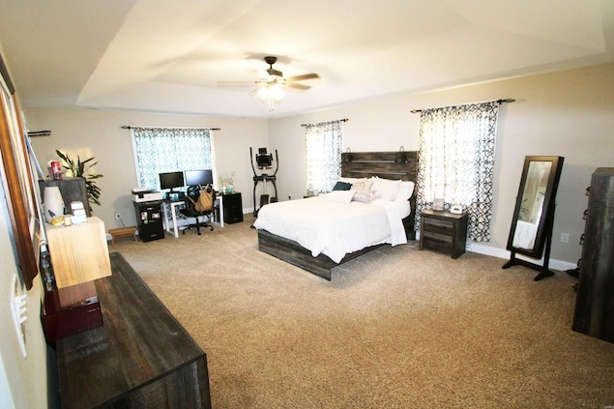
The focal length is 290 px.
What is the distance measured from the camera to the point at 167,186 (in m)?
5.62

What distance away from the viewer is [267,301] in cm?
303

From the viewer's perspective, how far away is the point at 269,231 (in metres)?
4.19

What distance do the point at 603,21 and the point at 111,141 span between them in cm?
650

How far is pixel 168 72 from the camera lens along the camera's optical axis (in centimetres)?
388

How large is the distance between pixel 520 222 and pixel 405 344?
243 cm

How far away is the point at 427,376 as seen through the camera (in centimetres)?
201

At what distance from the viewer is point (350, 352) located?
2256mm

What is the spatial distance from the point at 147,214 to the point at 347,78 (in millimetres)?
4107

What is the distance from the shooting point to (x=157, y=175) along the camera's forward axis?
5.74 m

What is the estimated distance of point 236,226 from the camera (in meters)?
6.05

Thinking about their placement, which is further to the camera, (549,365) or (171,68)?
(171,68)

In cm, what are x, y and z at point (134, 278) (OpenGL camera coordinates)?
(-124, -54, -207)

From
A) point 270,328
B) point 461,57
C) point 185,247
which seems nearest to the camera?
point 270,328

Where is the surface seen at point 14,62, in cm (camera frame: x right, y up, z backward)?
(-202, 98, -199)

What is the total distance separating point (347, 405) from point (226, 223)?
4.99 meters

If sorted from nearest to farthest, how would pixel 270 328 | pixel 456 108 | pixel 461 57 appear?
pixel 270 328, pixel 461 57, pixel 456 108

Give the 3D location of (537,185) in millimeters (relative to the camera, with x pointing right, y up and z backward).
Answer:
(2753, 230, -3446)

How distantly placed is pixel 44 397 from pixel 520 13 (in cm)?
359

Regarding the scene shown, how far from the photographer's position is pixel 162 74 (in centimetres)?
403

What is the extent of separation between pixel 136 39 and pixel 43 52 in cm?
58

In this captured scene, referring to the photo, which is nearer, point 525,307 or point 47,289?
point 47,289

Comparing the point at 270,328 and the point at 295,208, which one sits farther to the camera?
the point at 295,208
